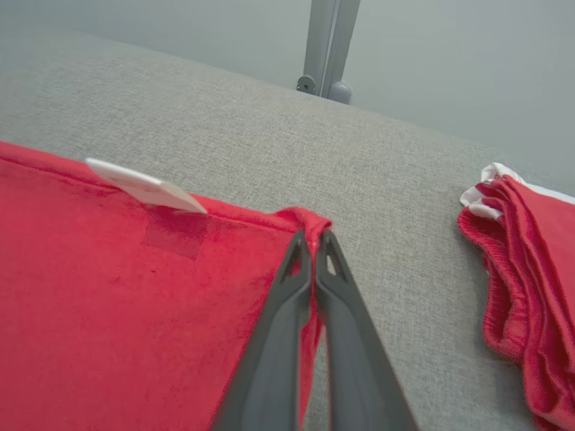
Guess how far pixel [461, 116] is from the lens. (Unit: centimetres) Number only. 51.0
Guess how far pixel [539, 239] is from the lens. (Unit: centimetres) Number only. 13.9
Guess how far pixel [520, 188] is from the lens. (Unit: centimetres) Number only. 16.8
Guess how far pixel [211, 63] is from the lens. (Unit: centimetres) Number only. 59.5
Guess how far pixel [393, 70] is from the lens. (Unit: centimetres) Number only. 49.8
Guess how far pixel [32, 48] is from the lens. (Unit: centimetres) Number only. 27.6
